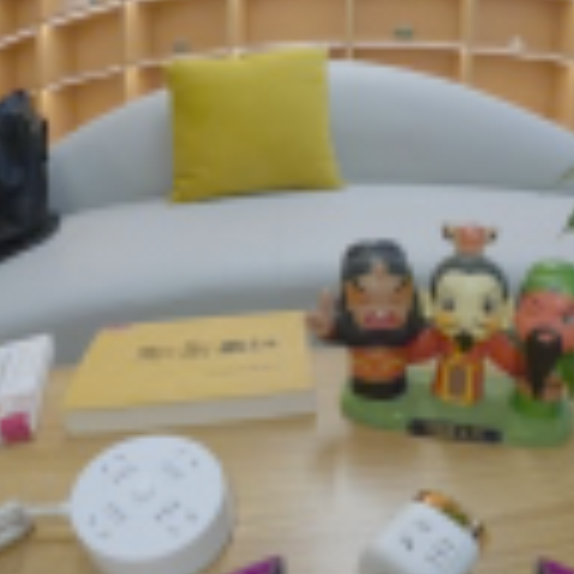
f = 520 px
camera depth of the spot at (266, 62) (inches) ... 46.5
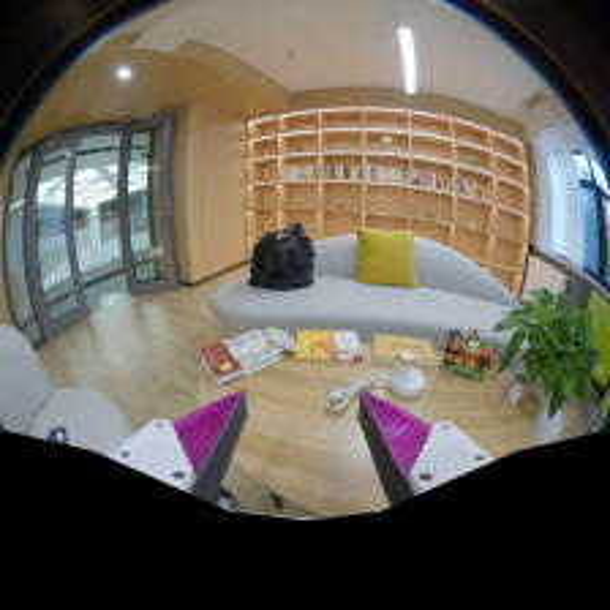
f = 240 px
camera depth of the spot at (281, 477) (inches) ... 13.7
